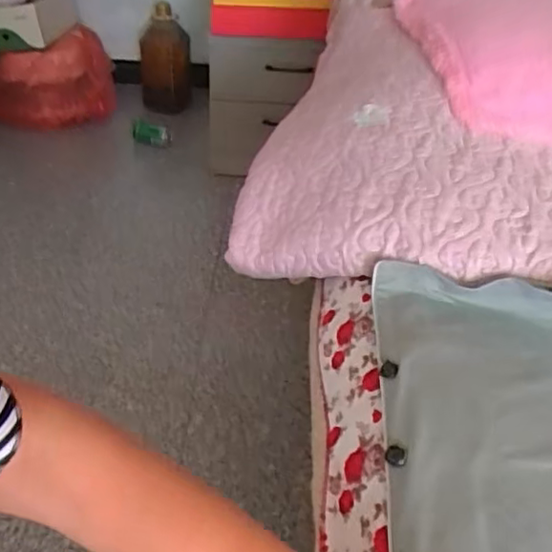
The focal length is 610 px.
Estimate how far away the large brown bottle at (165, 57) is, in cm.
167.8
